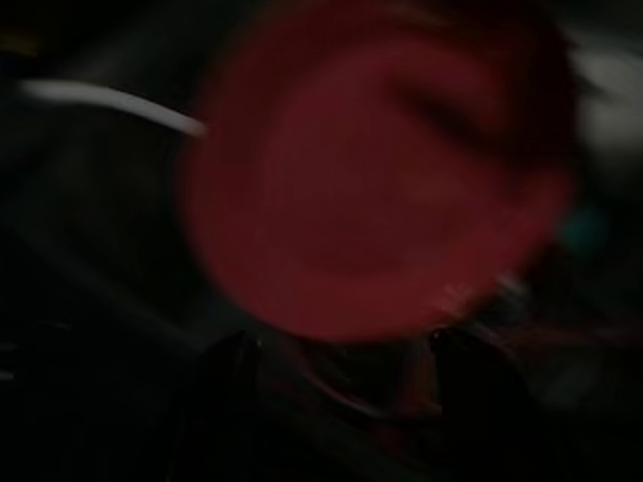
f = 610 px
Query: How far does the plate near (374, 149) lie from the point of view of this shot?
(A) 316 mm
(B) 167 mm
Result: A
Query: Taking depth into account, what's the distance between point (353, 201) and the plate near (374, 149)?
(A) 30 mm
(B) 17 mm
Result: A
Query: Tell me the distance from the viewpoint to point (283, 11).
(A) 2336 mm
(B) 1129 mm
(C) 546 mm
(D) 264 mm
Result: D
Query: Which has the larger distance to the camera, point (180, 40) or point (353, 201)?
(A) point (180, 40)
(B) point (353, 201)
Result: A
Query: Give me the range from the camera to point (399, 188).
(A) 115 mm
(B) 195 mm
(C) 330 mm
Result: C
Query: Range to point (549, 162)?
(A) 327 mm
(B) 1454 mm
(C) 690 mm
Result: A
Query: From the camera's point of view, is point (448, 159) more than 200 mm away?
(A) No
(B) Yes
Result: B
Query: how far is point (554, 225) from point (180, 40) in real life
(A) 45 mm
(B) 140 mm
(C) 79 mm
(D) 248 mm
Result: D
